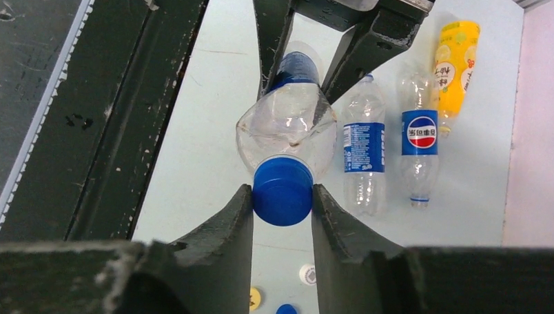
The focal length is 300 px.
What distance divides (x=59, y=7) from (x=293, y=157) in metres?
0.369

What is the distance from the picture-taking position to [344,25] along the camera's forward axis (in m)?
0.195

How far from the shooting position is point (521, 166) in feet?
2.095

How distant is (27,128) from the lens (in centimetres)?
33.0

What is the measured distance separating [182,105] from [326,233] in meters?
0.351

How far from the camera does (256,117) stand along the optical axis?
0.178 meters

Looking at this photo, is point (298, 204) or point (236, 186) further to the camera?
point (236, 186)

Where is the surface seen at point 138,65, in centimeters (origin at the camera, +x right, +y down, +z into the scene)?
(-17.4, -11.6, 37.6)

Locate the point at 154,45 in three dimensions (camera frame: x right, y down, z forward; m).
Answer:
(-0.159, -0.144, 0.384)

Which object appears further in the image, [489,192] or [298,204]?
[489,192]

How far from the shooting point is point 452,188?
574 mm

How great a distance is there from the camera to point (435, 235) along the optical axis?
1.794 ft

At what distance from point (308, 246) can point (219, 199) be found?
0.507 ft

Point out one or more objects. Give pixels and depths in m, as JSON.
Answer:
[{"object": "blue bottle cap", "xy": [283, 191], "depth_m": 0.129}]

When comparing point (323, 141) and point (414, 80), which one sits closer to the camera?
point (323, 141)

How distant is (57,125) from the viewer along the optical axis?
33.8 centimetres

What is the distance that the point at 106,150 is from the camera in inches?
14.04

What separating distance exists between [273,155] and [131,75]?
0.991 feet
